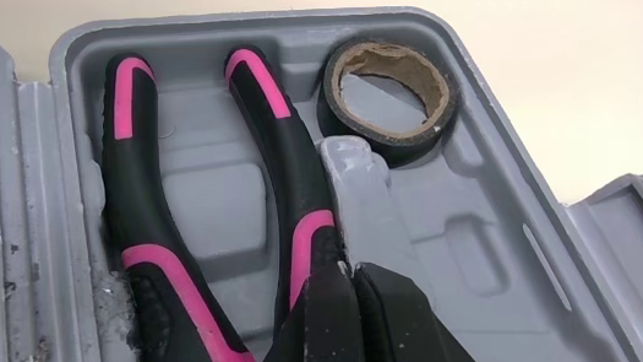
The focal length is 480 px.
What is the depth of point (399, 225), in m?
0.125
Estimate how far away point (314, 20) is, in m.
0.143
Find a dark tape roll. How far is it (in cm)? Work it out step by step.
Location: (394, 61)
Opposite edges: (325, 72), (446, 128)
Apparent size = sqrt((446 - 325)**2 + (128 - 72)**2) = 133 px
Physical size ~ 3.9 cm
Distance from the camera = focal length * physical size / apparent size = 480 * 3.9 / 133 = 14.1 cm
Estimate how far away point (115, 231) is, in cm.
10.7
